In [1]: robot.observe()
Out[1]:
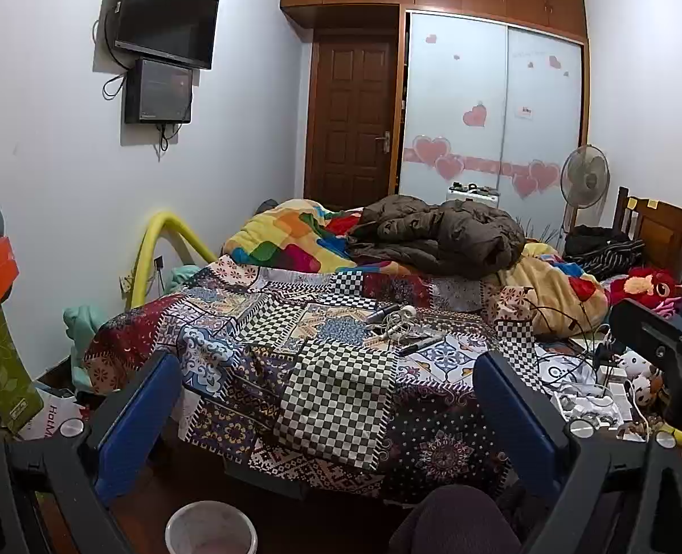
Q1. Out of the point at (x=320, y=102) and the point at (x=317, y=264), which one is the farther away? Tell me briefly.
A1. The point at (x=320, y=102), by depth.

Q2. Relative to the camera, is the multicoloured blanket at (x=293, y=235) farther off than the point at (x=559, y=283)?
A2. Yes.

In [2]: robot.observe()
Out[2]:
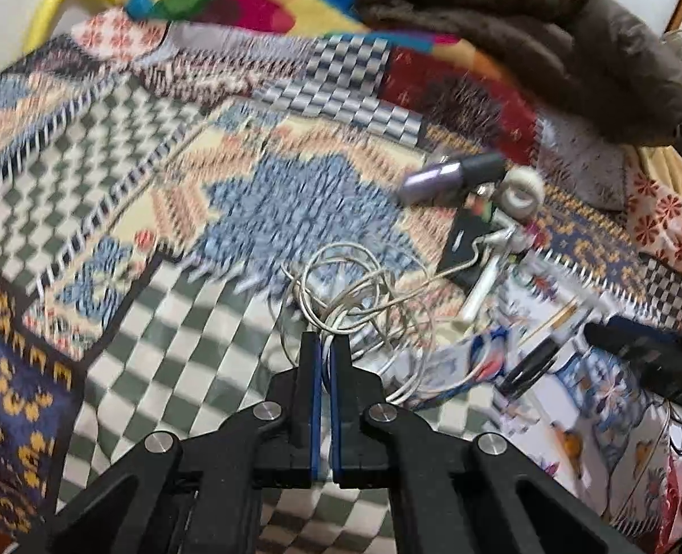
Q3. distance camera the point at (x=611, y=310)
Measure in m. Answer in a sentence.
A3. I'd say 0.22 meters.

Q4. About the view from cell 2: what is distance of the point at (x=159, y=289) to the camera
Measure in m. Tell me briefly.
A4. Somewhere near 0.15 meters.

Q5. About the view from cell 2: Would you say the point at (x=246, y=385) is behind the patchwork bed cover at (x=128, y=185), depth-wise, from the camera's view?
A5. No.

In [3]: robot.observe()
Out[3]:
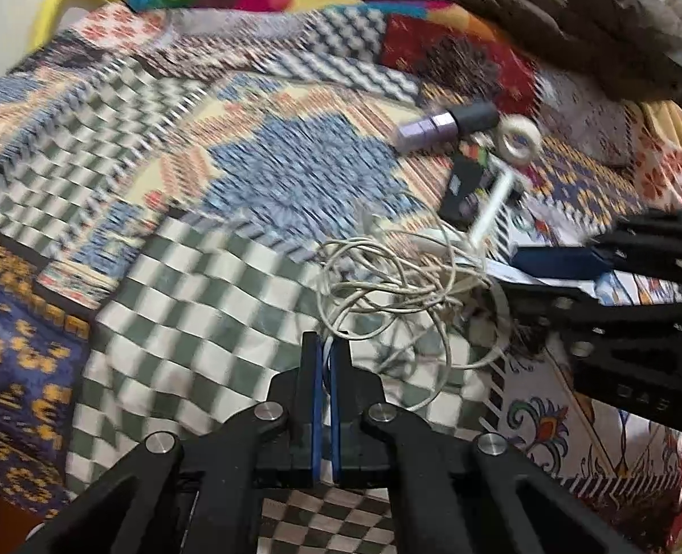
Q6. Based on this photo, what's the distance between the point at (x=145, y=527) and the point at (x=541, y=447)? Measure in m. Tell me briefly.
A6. Just about 0.17 meters.

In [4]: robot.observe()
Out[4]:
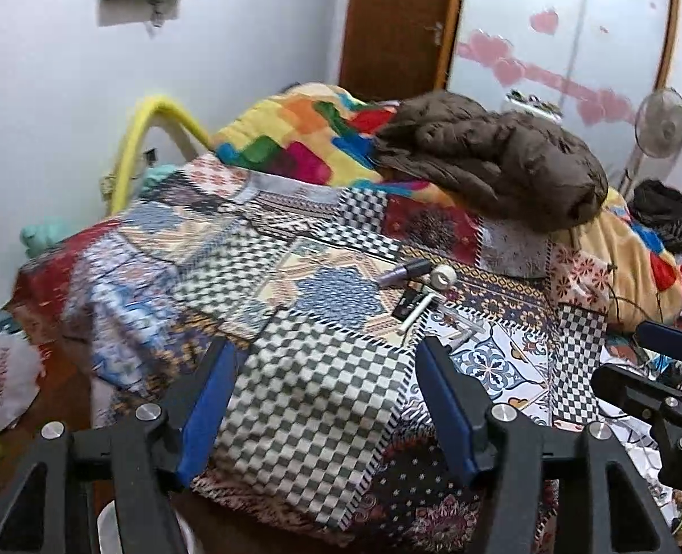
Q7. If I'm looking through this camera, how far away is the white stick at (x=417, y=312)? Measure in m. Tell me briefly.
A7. Somewhere near 0.48 meters.

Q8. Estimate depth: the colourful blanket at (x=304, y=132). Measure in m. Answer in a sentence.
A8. It's about 0.84 meters away.

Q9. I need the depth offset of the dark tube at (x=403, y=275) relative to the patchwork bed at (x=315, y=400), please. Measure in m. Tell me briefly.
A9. 0.13 meters.

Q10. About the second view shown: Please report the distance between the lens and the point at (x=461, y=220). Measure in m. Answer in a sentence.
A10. I'd estimate 0.22 meters.

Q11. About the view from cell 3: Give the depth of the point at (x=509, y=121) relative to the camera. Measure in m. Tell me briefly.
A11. Depth: 0.23 meters.

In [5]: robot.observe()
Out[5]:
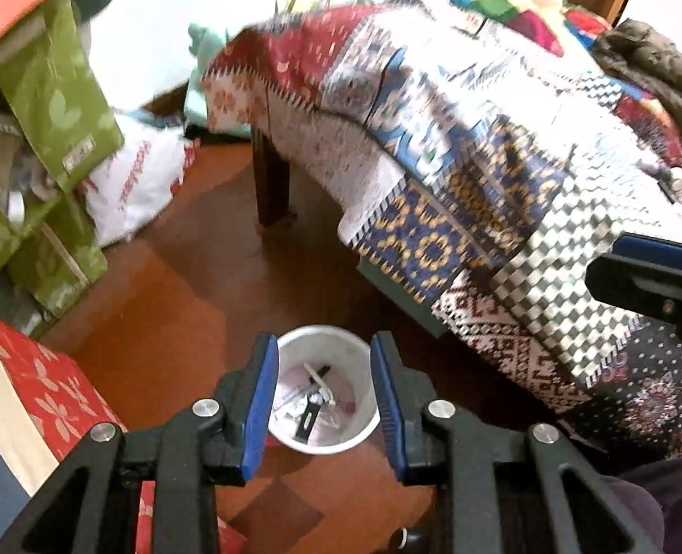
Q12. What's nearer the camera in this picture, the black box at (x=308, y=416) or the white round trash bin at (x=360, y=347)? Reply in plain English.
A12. The white round trash bin, by the look of it.

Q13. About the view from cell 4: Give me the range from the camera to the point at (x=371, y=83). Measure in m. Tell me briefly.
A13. About 2.64 meters from the camera.

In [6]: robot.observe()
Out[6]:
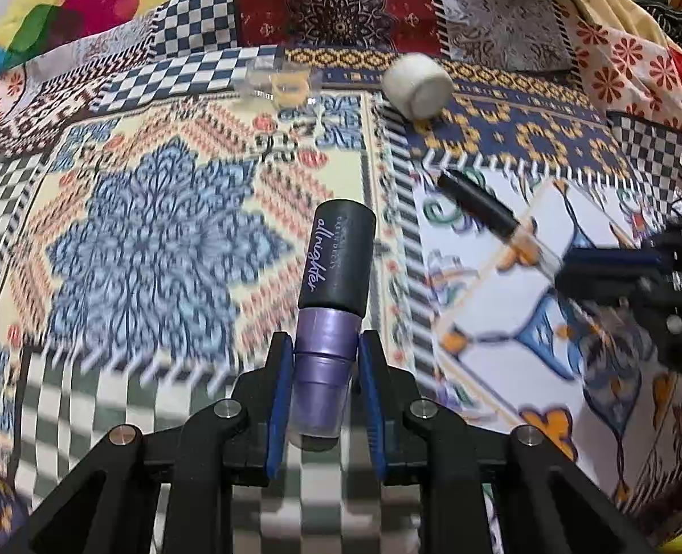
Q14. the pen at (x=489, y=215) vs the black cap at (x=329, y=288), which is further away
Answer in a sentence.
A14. The pen is farther.

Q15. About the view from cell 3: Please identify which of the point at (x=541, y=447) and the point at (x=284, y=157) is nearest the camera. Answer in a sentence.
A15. The point at (x=541, y=447) is closer to the camera.

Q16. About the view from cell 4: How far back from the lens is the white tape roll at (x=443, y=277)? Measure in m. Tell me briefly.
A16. About 0.53 meters.

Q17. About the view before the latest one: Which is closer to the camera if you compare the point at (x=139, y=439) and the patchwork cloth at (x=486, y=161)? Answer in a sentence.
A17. The point at (x=139, y=439) is closer.

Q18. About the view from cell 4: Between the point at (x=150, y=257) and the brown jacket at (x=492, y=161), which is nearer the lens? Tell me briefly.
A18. The point at (x=150, y=257).

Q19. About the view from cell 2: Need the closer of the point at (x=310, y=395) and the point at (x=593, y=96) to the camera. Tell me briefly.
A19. Looks like the point at (x=310, y=395).

